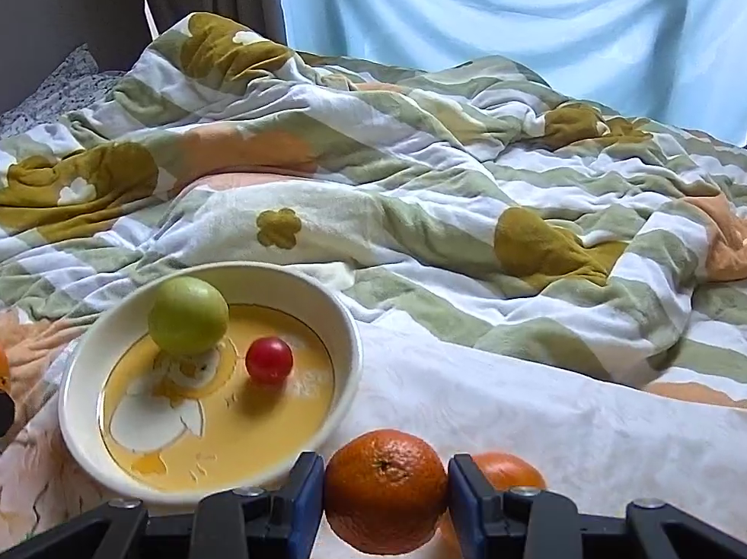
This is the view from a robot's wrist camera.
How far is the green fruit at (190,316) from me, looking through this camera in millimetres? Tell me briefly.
Maybe 349 mm.
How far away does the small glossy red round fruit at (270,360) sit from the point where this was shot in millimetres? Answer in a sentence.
That's 341 mm.
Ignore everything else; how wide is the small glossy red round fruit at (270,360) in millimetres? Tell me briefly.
About 30 mm across.
